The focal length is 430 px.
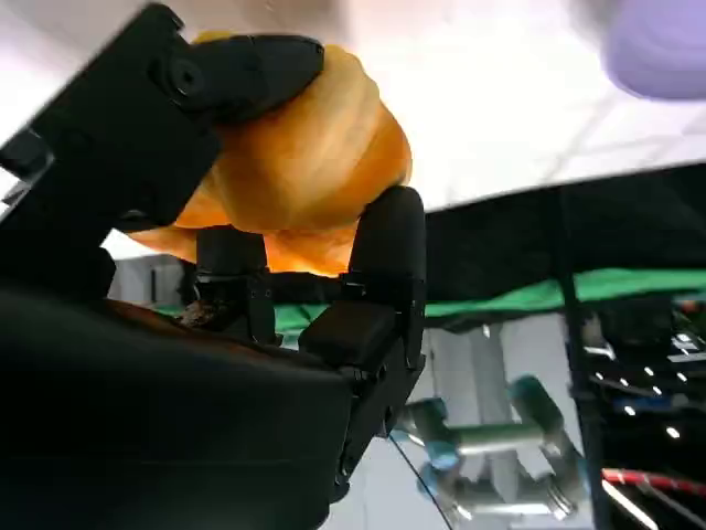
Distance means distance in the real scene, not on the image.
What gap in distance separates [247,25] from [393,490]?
1689 mm

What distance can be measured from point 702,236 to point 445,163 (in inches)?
25.07

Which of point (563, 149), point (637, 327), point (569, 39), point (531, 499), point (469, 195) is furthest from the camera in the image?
point (637, 327)

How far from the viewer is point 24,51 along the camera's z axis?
0.160 m

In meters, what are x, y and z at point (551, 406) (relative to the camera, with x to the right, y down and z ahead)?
(0.574, 0.400, 1.247)

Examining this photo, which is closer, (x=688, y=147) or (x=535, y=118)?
(x=535, y=118)

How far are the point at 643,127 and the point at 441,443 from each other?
937 mm

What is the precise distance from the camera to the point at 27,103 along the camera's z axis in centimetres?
19.2

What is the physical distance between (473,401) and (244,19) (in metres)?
1.453

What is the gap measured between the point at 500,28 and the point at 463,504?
165.3 centimetres

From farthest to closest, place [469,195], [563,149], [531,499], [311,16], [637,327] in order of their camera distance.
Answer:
[637,327] > [531,499] > [469,195] > [563,149] > [311,16]

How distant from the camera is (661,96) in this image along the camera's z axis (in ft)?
0.688

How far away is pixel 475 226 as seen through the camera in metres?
0.765

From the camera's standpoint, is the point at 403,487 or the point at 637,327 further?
the point at 637,327

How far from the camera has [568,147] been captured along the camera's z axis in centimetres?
33.2

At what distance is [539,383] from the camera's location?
4.311 feet

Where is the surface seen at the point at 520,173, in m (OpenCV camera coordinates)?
(0.148, -0.085, 0.384)

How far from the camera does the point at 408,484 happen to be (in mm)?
1573

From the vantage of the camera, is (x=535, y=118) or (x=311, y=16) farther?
(x=535, y=118)

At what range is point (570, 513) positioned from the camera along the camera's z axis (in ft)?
4.651

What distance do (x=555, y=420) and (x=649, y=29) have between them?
1.258m

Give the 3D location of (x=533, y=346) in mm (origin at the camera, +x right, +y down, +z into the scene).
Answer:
(605, 259, 1448)

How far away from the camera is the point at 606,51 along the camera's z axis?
175 mm
